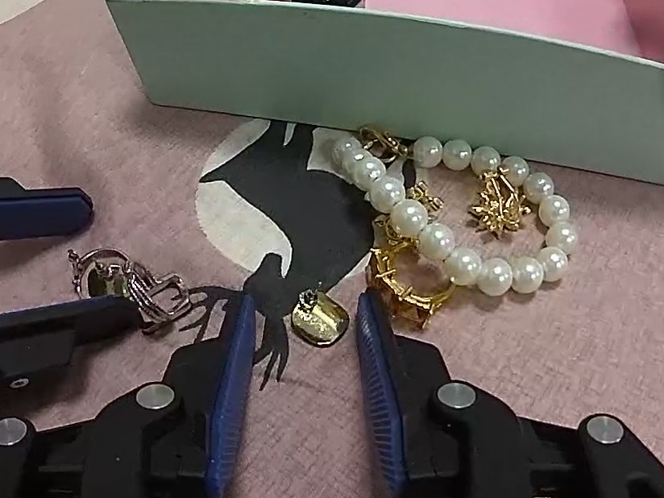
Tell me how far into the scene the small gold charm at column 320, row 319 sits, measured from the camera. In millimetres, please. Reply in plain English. The distance between the lens and the small gold charm at column 320, row 319 is 123 mm.
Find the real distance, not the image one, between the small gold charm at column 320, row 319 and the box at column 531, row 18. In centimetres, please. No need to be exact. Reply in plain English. The small gold charm at column 320, row 319 and the box at column 531, row 18 are 16 cm apart.
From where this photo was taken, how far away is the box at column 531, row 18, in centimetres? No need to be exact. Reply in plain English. The camera sees the box at column 531, row 18 at a depth of 19 cm.
